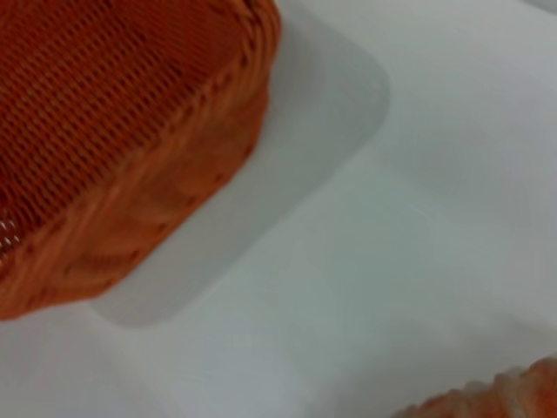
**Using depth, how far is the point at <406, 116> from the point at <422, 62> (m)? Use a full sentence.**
In the real scene, the point at <406, 116> and the point at <422, 62> are separated by 0.038m, point to point.

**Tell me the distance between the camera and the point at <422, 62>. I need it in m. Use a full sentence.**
The range from the camera to the point at <422, 62> is 0.330m.

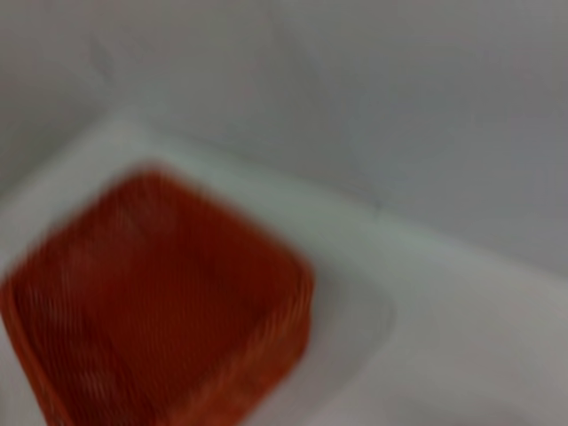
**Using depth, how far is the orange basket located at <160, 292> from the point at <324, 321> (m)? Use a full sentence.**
In the real scene, the orange basket located at <160, 292> and the point at <324, 321> are separated by 0.209m, point to point.

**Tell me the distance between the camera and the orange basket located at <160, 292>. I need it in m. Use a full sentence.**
The range from the camera to the orange basket located at <160, 292> is 0.639m.

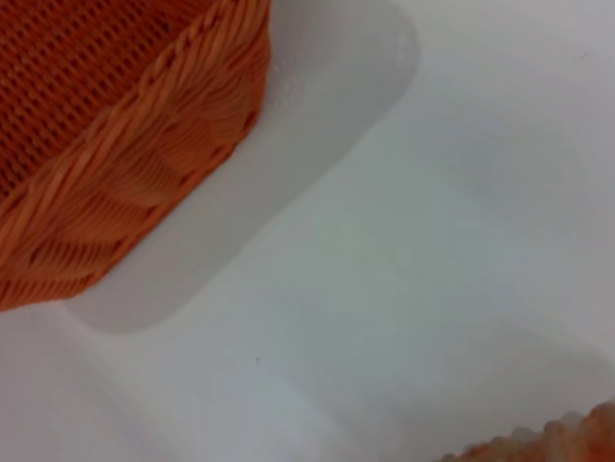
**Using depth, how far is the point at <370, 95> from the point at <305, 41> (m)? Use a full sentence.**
In the real scene, the point at <370, 95> and the point at <305, 41> are separated by 0.051m, point to point.

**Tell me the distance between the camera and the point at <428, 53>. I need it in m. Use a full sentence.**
The range from the camera to the point at <428, 53> is 0.315m.

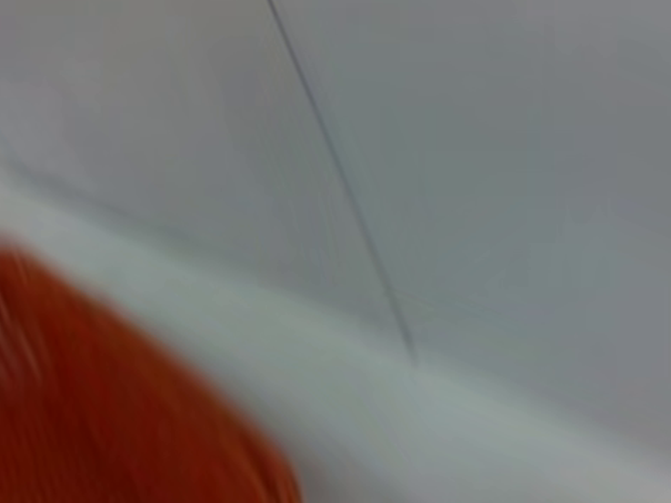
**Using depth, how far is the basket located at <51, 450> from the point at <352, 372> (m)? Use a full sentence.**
In the real scene, the basket located at <51, 450> and the point at <352, 372> are separated by 0.212m, point to point.

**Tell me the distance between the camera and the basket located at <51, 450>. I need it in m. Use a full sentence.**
The range from the camera to the basket located at <51, 450> is 0.591m.

